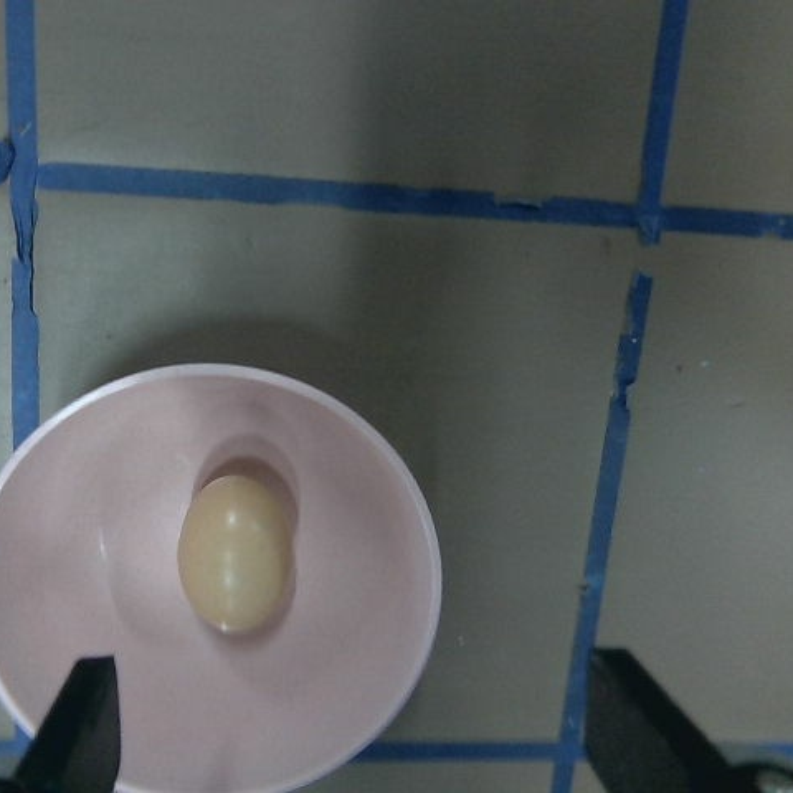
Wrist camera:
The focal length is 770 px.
Input: Is the width of the egg above 8 cm?
Output: no
Input: What's the camera's distance to the pink bowl?
Output: about 28.6 cm
